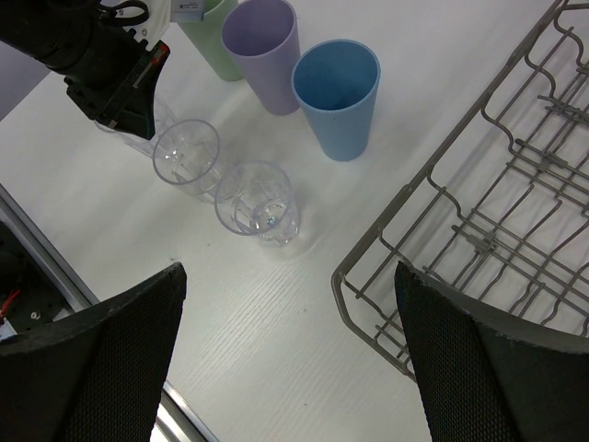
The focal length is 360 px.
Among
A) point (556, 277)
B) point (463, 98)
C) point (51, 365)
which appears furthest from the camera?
point (463, 98)

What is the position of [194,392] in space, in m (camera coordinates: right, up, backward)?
(-0.112, -0.195, -0.408)

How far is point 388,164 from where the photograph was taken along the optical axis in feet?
1.459

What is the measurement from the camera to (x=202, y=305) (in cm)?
43.8

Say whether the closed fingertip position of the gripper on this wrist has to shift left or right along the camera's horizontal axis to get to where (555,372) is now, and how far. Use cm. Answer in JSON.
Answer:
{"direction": "right", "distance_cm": 4.4}

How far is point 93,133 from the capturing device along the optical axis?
56.2 centimetres

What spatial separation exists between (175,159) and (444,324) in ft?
1.333

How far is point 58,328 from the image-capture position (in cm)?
8.5

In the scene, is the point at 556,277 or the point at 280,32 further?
the point at 280,32

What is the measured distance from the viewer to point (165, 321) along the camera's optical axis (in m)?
0.126

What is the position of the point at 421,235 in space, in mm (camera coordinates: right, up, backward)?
(147, -15, -410)

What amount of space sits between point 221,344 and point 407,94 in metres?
0.392

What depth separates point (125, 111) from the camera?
366mm

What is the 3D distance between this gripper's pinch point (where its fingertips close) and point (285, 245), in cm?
29.2

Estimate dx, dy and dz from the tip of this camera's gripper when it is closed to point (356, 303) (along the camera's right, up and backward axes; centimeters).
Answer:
(7.3, -7.0, -25.2)

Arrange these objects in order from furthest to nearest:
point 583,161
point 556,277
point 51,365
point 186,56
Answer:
point 186,56, point 583,161, point 556,277, point 51,365

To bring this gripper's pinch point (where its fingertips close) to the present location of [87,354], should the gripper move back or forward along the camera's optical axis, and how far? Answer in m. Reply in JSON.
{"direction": "back", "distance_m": 0.069}

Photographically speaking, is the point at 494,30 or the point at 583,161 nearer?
the point at 583,161

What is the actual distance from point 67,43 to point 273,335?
33.7 cm

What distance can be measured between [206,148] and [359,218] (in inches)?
8.45

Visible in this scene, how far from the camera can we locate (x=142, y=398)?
107mm

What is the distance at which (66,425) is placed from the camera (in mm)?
73

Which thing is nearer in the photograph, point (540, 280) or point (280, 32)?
point (540, 280)

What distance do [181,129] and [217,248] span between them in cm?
15.1

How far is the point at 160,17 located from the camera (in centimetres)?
31.3

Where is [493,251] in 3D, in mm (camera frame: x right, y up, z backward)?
(215, -32, -383)

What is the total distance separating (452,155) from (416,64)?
0.467 ft
